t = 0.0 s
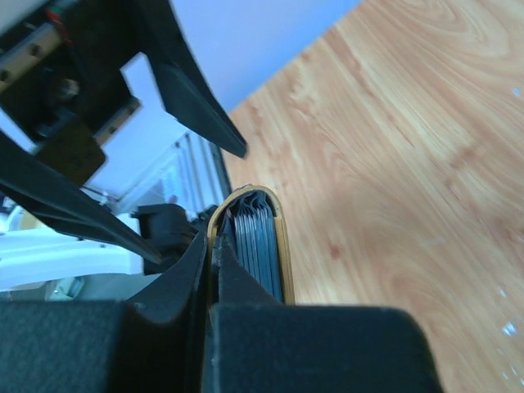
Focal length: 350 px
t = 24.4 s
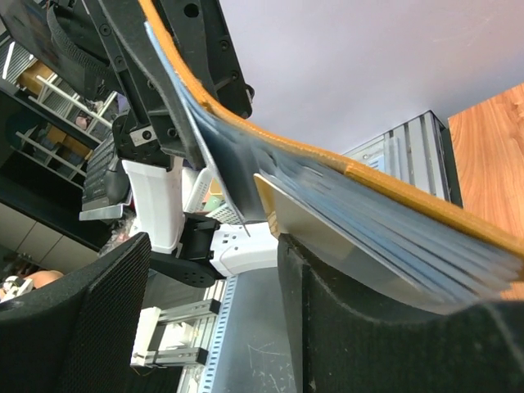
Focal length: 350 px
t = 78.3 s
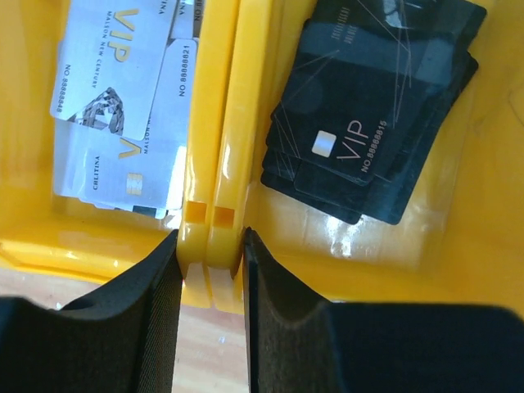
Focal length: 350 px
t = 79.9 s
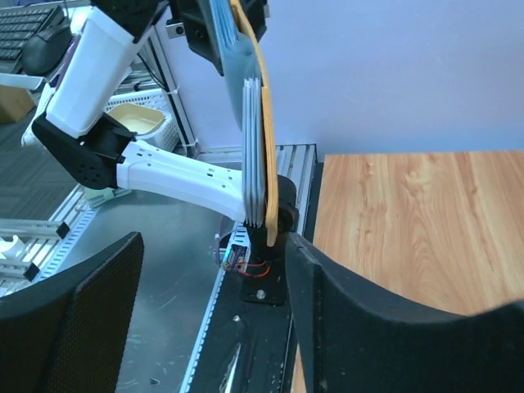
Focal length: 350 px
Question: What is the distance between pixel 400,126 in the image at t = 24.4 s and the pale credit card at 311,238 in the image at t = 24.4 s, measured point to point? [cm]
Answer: 63

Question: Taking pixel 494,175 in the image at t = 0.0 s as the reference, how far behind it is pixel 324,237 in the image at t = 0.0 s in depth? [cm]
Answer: 8

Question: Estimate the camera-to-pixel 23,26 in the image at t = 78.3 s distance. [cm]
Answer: 16

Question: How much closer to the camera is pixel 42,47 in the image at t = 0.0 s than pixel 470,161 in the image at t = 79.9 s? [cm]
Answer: 52

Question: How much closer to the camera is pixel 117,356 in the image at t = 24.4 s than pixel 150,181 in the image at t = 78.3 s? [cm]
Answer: 8

